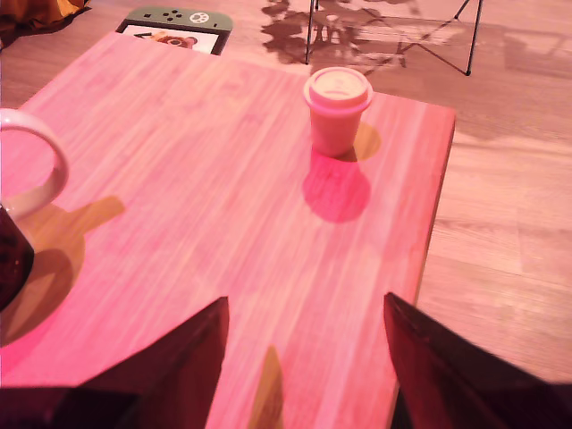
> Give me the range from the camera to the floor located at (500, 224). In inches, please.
Around 43.8 in
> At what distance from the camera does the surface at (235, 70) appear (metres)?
Around 0.288 m
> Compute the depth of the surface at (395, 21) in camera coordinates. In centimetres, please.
Around 172.3 cm
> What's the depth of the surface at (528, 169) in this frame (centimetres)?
Around 123.6 cm
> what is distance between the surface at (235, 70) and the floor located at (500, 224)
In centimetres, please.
Around 103.7 cm
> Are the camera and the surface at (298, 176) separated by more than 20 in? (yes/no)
No
